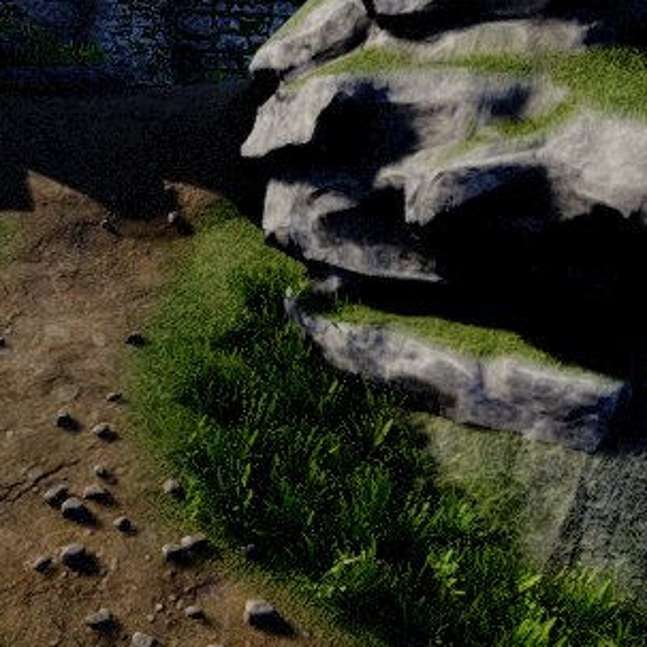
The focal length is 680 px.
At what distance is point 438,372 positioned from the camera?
8.94 m

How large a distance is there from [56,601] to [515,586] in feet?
15.5

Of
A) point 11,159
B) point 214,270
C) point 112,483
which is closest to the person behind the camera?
point 112,483

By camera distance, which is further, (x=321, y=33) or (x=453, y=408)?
(x=321, y=33)

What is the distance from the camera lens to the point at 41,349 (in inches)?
377

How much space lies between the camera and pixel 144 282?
11.9 metres

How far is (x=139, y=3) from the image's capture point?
21490 mm

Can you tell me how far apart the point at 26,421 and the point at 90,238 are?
5.24 metres

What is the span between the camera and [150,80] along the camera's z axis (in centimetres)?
2198

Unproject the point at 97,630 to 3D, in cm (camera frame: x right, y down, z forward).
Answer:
(-218, 294, 620)

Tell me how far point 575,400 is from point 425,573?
8.44ft

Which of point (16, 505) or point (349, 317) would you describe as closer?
point (16, 505)

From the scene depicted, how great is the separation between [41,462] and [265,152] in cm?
558

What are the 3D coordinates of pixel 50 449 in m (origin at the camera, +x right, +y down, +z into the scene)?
(-3.39, 1.56, 7.96)

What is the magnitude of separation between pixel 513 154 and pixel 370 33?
329 centimetres

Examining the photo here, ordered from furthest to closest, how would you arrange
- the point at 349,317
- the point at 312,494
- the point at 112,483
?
the point at 349,317 → the point at 312,494 → the point at 112,483

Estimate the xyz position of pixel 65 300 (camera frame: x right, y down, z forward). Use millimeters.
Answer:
(-4331, -397, 10815)

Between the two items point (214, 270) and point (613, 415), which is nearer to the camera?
point (613, 415)

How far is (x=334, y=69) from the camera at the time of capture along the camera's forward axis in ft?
30.5

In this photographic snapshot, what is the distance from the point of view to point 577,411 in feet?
27.2

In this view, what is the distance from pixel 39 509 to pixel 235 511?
2255 mm

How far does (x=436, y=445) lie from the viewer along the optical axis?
9.09 metres

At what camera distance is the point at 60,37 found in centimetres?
2216
